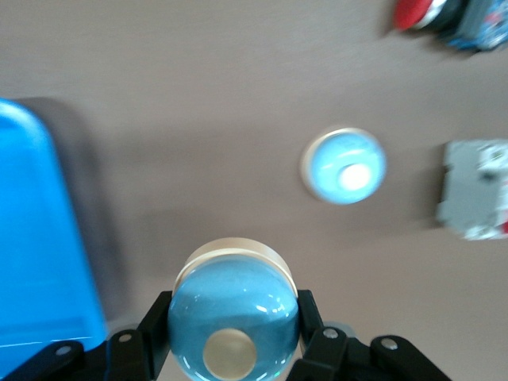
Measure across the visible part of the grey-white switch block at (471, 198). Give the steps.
Physical size ≈ 8.1 cm
Edge pixels: (471, 140), (471, 240)
Size in the image = 240 - 140 = 100 px
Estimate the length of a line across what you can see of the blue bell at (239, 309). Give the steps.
Physical size ≈ 5.3 cm
Edge pixels: (168, 309), (298, 309)
Size in the image = 298 - 168 = 130 px
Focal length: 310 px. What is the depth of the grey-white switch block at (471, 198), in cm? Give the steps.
Depth = focal length · physical size / size in the image = 310 · 8.1 / 100 = 25.1 cm
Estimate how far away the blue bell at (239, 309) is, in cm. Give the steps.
Depth = focal length · physical size / size in the image = 310 · 5.3 / 130 = 12.6 cm
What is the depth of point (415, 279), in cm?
30.8
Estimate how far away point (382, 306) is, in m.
0.317
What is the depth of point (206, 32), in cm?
23.6
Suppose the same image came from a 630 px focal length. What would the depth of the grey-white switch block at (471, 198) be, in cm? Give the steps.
Depth = focal length · physical size / size in the image = 630 · 8.1 / 100 = 51.0 cm
